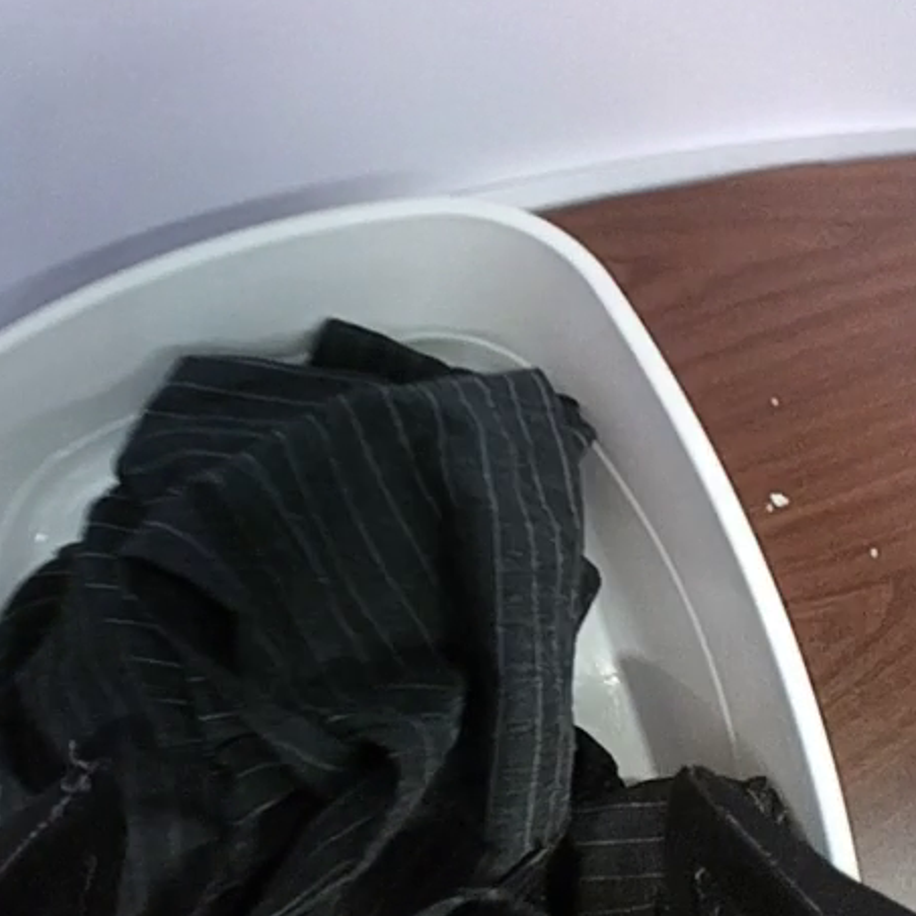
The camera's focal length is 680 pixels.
**Question:** does the shirt at (369,623) fall within 3.6 cm of gripper tips
**Answer:** no

